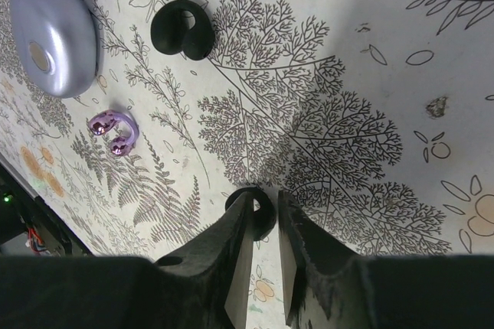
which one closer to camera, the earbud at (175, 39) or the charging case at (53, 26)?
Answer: the earbud
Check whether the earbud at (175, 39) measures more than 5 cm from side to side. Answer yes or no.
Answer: no
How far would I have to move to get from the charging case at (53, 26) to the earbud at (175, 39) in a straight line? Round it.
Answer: 7 cm
